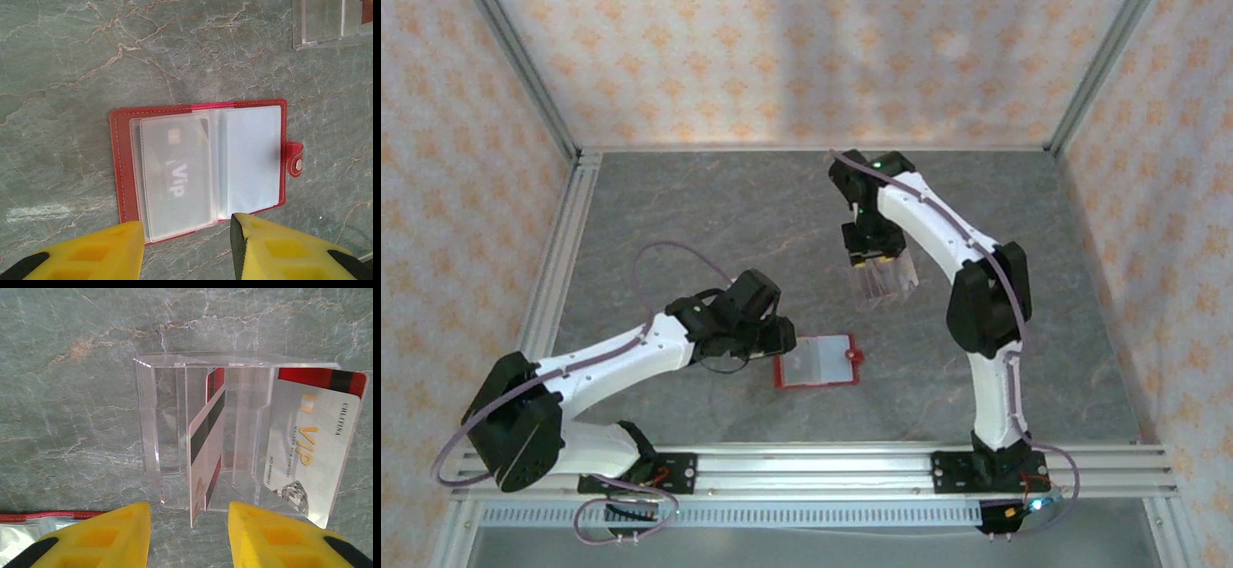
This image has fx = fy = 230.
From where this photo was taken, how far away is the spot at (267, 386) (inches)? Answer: 6.5 in
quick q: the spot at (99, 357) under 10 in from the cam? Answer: yep
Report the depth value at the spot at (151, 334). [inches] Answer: 6.5 in
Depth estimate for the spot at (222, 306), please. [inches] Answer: 6.3 in
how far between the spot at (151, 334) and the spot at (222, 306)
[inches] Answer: 2.1 in
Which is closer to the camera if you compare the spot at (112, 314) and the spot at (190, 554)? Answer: the spot at (112, 314)
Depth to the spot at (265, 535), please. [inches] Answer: 2.7 in
